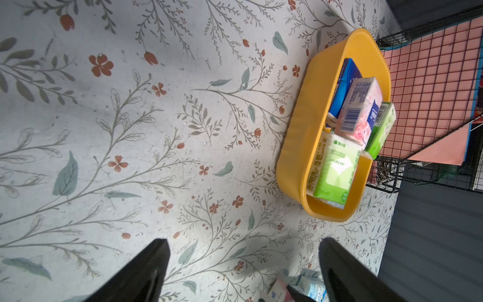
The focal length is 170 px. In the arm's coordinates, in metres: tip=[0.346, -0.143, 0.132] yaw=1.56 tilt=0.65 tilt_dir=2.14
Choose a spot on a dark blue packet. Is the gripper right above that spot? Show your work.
Dark blue packet: at (345, 86)
Where the gripper would land: (186, 186)
Error right in the picture ~ 0.189 m
Error up in the picture ~ 0.111 m
Picture right, in the arm's axes = (cos(yaw), sin(yaw)) = (cos(1.56), sin(1.56)) = (0.011, 1.000)
Picture up, in the arm's axes = (-sin(yaw), cos(yaw)) = (-1.000, 0.011)
Move = error right * picture right + error up * picture up = 0.189 * (0.011, 1.000) + 0.111 * (-1.000, 0.011) = (-0.109, 0.190) m
Target = tip + move = (0.346, -0.143) + (-0.109, 0.190) = (0.237, 0.047) m
Distance to move = sqrt((-0.109)**2 + 0.190**2) = 0.219 m
Lined up (within 0.02 m)? 0.219 >= 0.02, so no
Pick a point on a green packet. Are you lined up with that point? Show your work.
Green packet: at (333, 169)
Where the gripper would land: (186, 186)
Error right in the picture ~ 0.141 m
Error up in the picture ~ 0.018 m
Picture right, in the arm's axes = (cos(yaw), sin(yaw)) = (cos(1.56), sin(1.56)) = (0.011, 1.000)
Picture up, in the arm's axes = (-sin(yaw), cos(yaw)) = (-1.000, 0.011)
Move = error right * picture right + error up * picture up = 0.141 * (0.011, 1.000) + 0.018 * (-1.000, 0.011) = (-0.016, 0.141) m
Target = tip + move = (0.346, -0.143) + (-0.016, 0.141) = (0.330, -0.002) m
Distance to move = sqrt((-0.016)**2 + 0.141**2) = 0.142 m
Lined up (within 0.02 m)? 0.142 >= 0.02, so no
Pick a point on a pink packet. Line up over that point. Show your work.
Pink packet: at (358, 112)
Where the gripper would land: (186, 186)
Error right in the picture ~ 0.184 m
Error up in the picture ~ 0.078 m
Picture right, in the arm's axes = (cos(yaw), sin(yaw)) = (cos(1.56), sin(1.56)) = (0.011, 1.000)
Picture up, in the arm's axes = (-sin(yaw), cos(yaw)) = (-1.000, 0.011)
Move = error right * picture right + error up * picture up = 0.184 * (0.011, 1.000) + 0.078 * (-1.000, 0.011) = (-0.076, 0.185) m
Target = tip + move = (0.346, -0.143) + (-0.076, 0.185) = (0.270, 0.042) m
Distance to move = sqrt((-0.076)**2 + 0.185**2) = 0.200 m
Lined up before the move (within 0.02 m)? 0.200 >= 0.02, so no
